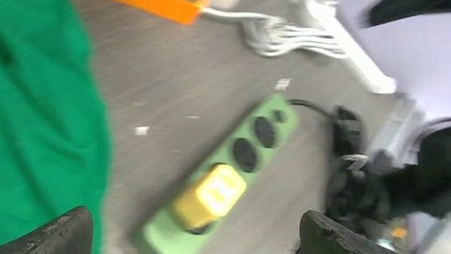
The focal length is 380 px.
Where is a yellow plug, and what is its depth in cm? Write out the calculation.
Location: (208, 199)
Edge pixels: (180, 222), (239, 175)
Size in pixels = √((239 - 180)² + (222 - 175)²) = 75 px
Real size ≈ 5.8 cm
Depth = focal length · real size / size in pixels = 380 · 5.8 / 75 = 29.4 cm
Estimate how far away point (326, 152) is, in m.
0.502
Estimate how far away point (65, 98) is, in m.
0.272
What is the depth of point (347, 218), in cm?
46.2
